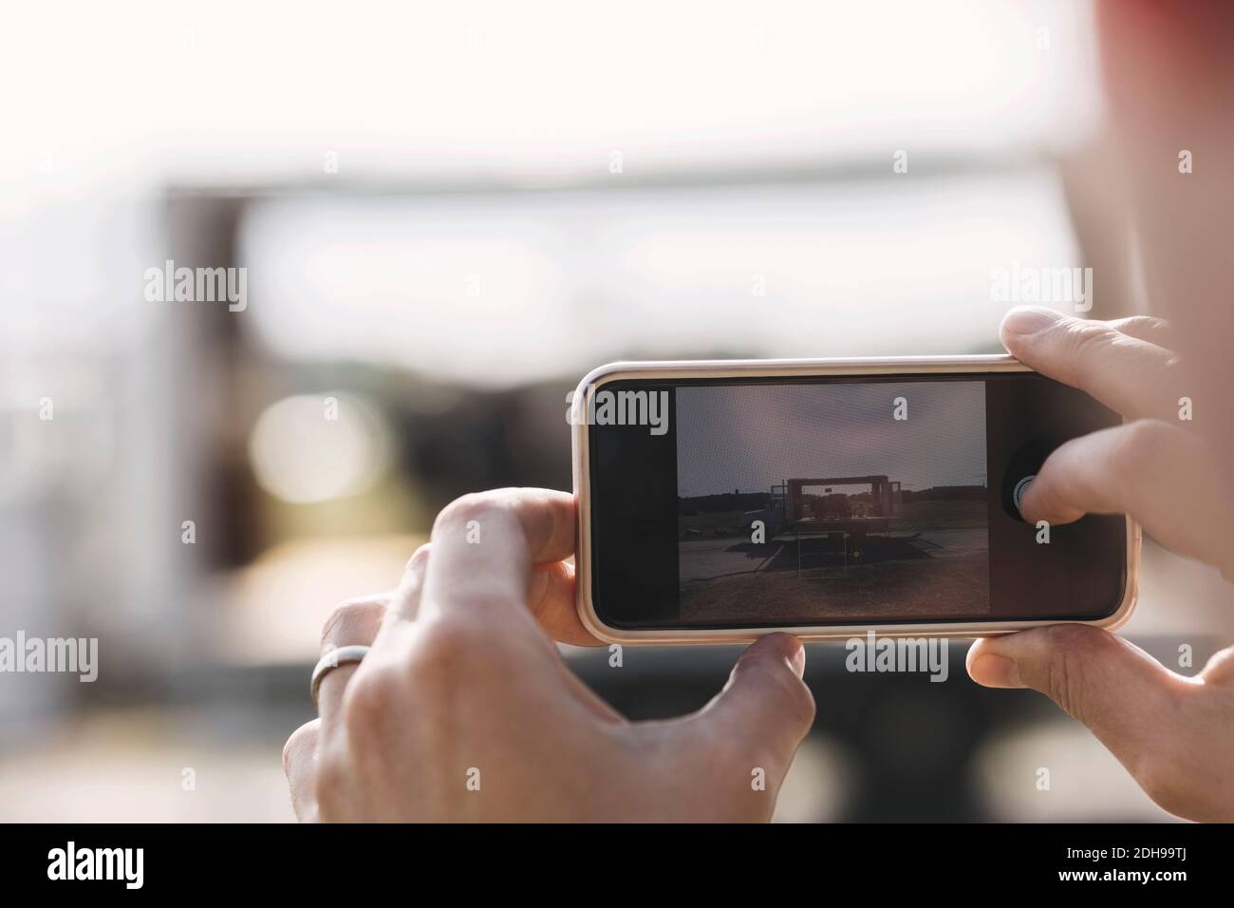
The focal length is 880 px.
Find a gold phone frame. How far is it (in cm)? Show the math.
Pixel: (793, 369)
Edge pixels: (575, 468), (1138, 542)
Size in pixels = √((1138 - 575)² + (542 - 468)²) = 568 px
True size ≈ 14.5 cm
Distance from the camera = focal length × true size / size in pixels = 880 × 14.5 / 568 = 22.5 cm
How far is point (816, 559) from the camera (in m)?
0.228
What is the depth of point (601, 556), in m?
0.224
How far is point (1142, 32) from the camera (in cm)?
21.0
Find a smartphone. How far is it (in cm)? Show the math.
Pixel: (831, 500)
Edge pixels: (579, 494), (1136, 529)
Size in pixels = √((1136 - 579)² + (529 - 494)²) = 558 px
True size ≈ 14.5 cm
Distance from the camera = focal length × true size / size in pixels = 880 × 14.5 / 558 = 22.9 cm
